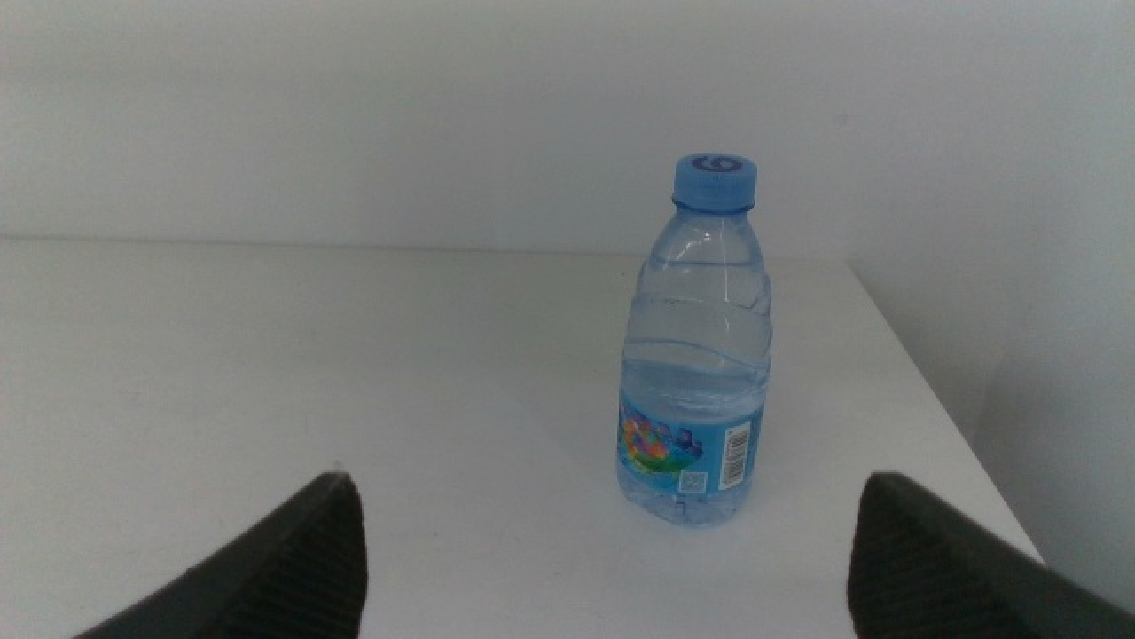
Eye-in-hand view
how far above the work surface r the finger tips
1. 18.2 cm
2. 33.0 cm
1
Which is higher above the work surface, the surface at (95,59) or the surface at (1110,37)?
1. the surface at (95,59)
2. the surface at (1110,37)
2
